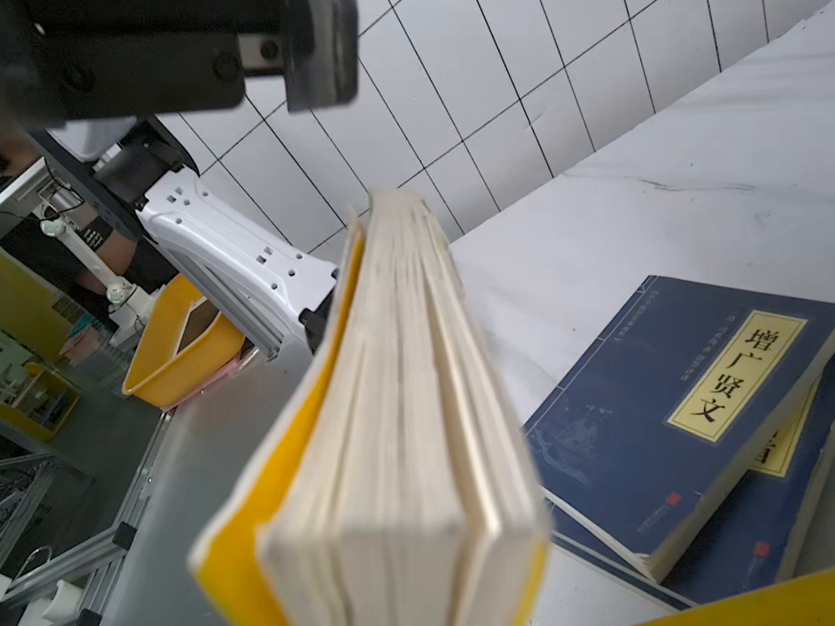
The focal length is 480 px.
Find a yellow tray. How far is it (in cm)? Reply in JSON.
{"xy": [209, 334], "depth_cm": 76.2}
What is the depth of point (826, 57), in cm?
46.6
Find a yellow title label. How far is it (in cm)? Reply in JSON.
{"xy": [744, 363], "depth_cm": 28.8}
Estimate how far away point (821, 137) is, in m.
0.408
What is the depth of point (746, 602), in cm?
17.7
